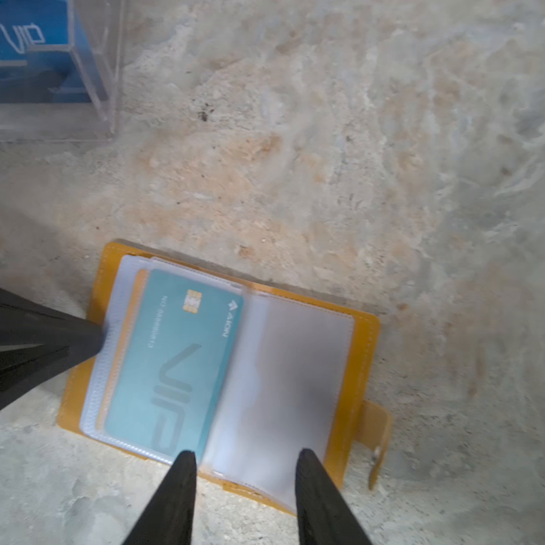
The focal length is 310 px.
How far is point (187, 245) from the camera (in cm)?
18.4
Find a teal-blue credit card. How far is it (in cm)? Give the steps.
Position in the image: (179, 350)
Edge pixels: (126, 352), (222, 381)
Apparent size = sqrt((222 - 126)^2 + (381 - 352)^2) = 100 px
Physical size: about 5.5 cm
Distance from the camera = focal length * physical size / apparent size = 310 * 5.5 / 100 = 17.1 cm
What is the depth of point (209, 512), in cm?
17.0
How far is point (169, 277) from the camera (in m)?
0.170
